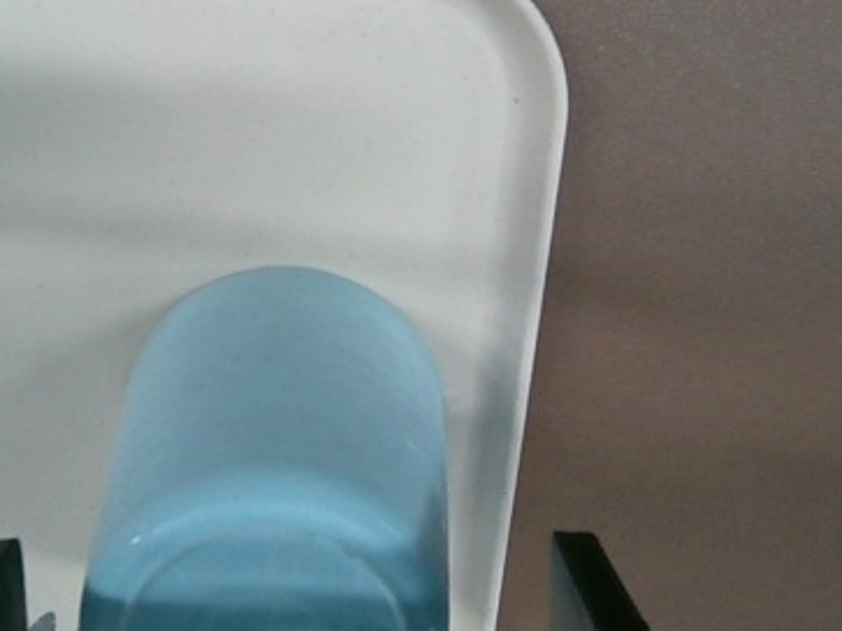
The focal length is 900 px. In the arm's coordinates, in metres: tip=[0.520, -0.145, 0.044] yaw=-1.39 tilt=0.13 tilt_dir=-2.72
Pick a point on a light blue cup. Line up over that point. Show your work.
Light blue cup: at (274, 539)
Spot straight below the gripper: (291, 554)
Gap right in the image ~ 0.000 m
Gap up in the image ~ 0.026 m
Image right, in the arm's axes = (cos(yaw), sin(yaw)) = (cos(-1.39), sin(-1.39)) = (0.180, -0.984)
Image up, in the arm's axes = (-sin(yaw), cos(yaw)) = (0.984, 0.180)
Move = gap right * image right + gap up * image up = 0.000 * (0.180, -0.984) + 0.026 * (0.984, 0.180) = (0.026, 0.005) m
Goal = tip + move = (0.520, -0.145) + (0.026, 0.005) = (0.546, -0.140) m
Length of the move = sqrt(0.026**2 + 0.005**2) = 0.026 m
Lined up before moving (within 0.02 m)? 0.026 >= 0.02, so no
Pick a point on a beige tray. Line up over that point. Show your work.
Beige tray: at (66, 112)
Spot straight below the gripper: (291, 554)
Gap right in the image ~ -0.048 m
Gap up in the image ~ 0.077 m
Image right, in the arm's axes = (cos(yaw), sin(yaw)) = (cos(-1.39), sin(-1.39)) = (0.180, -0.984)
Image up, in the arm's axes = (-sin(yaw), cos(yaw)) = (0.984, 0.180)
Move = gap right * image right + gap up * image up = -0.048 * (0.180, -0.984) + 0.077 * (0.984, 0.180) = (0.067, 0.061) m
Goal = tip + move = (0.520, -0.145) + (0.067, 0.061) = (0.587, -0.084) m
Length of the move = sqrt(0.067**2 + 0.061**2) = 0.091 m
Lined up before moving (within 0.02 m)? 0.091 >= 0.02, so no
